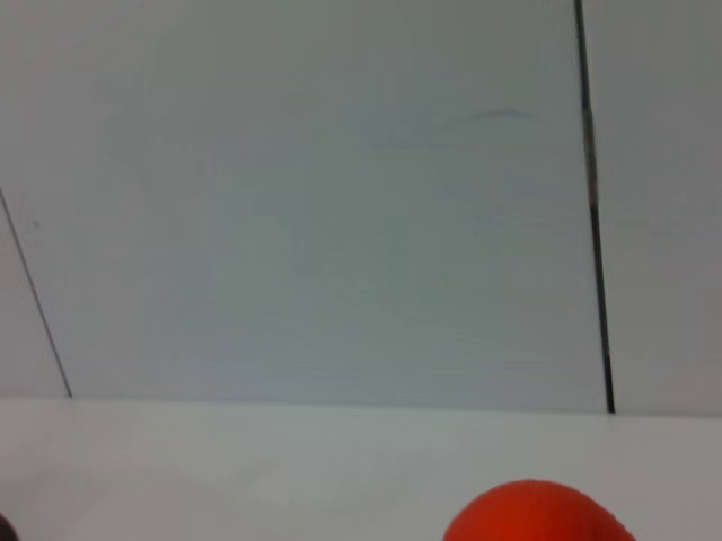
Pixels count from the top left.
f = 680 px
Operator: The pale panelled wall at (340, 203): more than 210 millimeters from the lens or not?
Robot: Yes
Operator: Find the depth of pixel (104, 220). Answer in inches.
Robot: 23.4 inches
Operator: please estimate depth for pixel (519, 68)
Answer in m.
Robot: 0.435 meters
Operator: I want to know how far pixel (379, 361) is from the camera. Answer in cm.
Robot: 55.2 centimeters
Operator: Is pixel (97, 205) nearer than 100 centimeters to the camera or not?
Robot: Yes
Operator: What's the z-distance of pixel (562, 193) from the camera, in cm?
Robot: 45.3 centimeters
